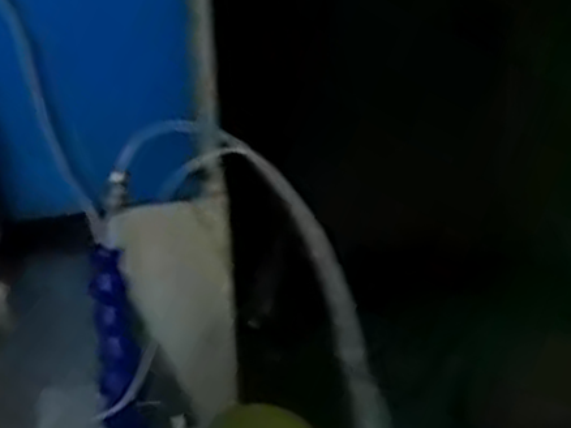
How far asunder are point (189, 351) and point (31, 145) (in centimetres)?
24.0

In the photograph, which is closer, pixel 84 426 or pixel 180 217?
pixel 84 426

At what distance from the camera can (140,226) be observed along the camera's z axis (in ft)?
2.790

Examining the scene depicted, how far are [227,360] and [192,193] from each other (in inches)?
6.61

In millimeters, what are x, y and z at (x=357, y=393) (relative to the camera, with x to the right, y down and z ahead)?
(40, 99, 571)

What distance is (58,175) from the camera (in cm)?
82.0

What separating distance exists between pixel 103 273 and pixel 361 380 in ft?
0.562

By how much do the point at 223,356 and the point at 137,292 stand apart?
10.4 cm

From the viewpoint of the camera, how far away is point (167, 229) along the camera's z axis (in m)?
0.858

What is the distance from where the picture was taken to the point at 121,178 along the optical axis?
61.9cm

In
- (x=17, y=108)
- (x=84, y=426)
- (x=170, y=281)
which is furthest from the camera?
(x=170, y=281)

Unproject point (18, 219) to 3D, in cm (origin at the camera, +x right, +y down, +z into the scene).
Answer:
(-21.9, 0.5, 83.7)

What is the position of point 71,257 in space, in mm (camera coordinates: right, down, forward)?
(-180, 37, 857)

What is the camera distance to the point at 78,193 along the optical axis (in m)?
0.832

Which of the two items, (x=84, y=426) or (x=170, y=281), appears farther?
(x=170, y=281)

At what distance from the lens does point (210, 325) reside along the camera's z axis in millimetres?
913

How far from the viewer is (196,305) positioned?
0.900 meters

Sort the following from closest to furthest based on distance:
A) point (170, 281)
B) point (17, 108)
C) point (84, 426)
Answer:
1. point (84, 426)
2. point (17, 108)
3. point (170, 281)

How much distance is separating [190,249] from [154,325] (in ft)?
0.273

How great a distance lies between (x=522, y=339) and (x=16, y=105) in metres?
1.246

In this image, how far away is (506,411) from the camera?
5.335ft

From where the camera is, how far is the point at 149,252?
0.865 m
